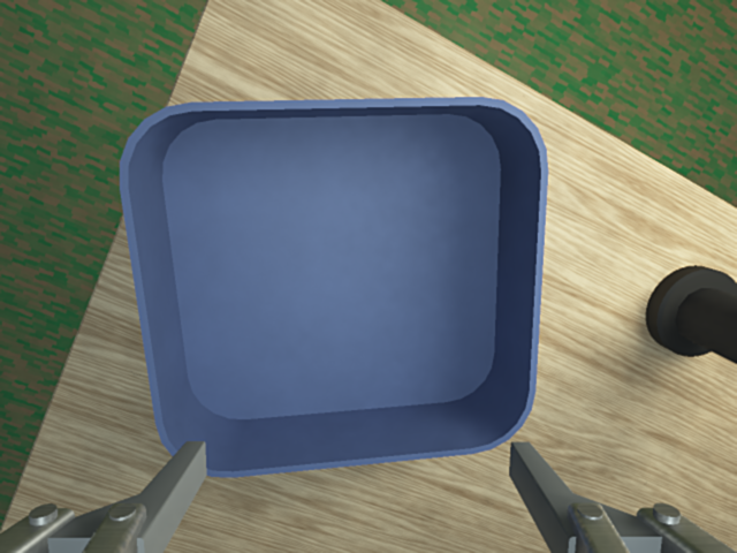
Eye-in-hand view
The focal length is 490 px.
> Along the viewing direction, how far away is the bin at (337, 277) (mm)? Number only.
441
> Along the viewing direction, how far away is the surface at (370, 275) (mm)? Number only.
445
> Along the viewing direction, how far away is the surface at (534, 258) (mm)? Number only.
378
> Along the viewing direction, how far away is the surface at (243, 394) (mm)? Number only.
458
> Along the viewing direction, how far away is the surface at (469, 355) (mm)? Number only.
475
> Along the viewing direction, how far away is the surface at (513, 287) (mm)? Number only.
423
